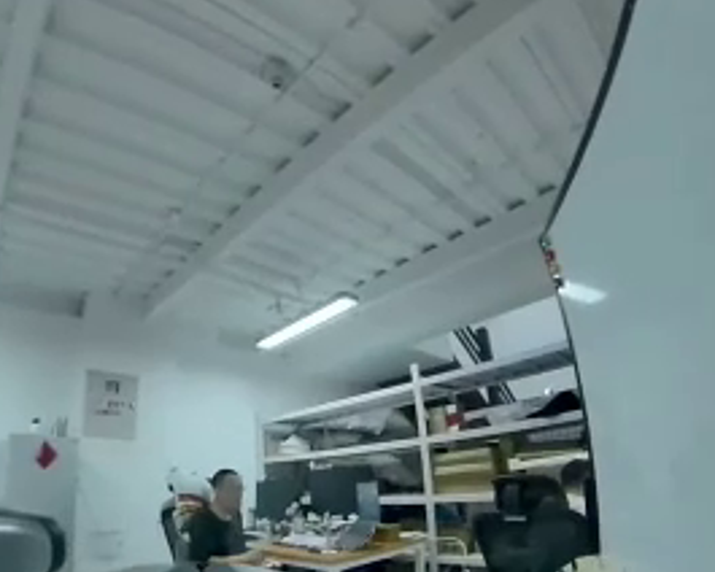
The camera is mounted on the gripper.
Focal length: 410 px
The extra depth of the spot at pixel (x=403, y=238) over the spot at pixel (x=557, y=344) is 0.63 metres.
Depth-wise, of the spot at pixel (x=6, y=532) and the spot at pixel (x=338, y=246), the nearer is the spot at pixel (x=6, y=532).
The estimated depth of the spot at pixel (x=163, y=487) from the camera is 2.86 metres.
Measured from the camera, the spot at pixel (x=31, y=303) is 2.75 metres away.
